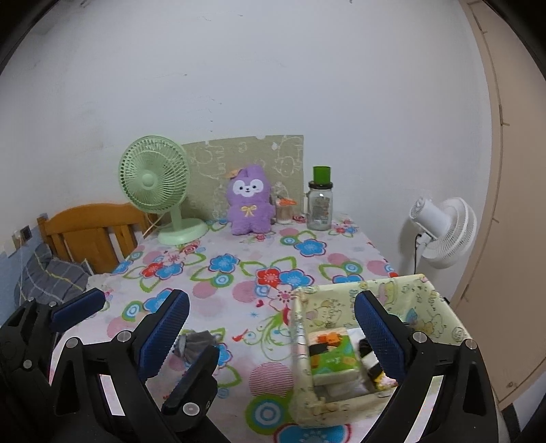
When shrinking the frame from the left edge only, which survives the crop longest, the green fan at (154, 171) or the purple plush toy at (251, 211)? the purple plush toy
With x set to the green fan at (154, 171)'s center column, would img[:, x:] contain the purple plush toy at (251, 211)'s center? yes
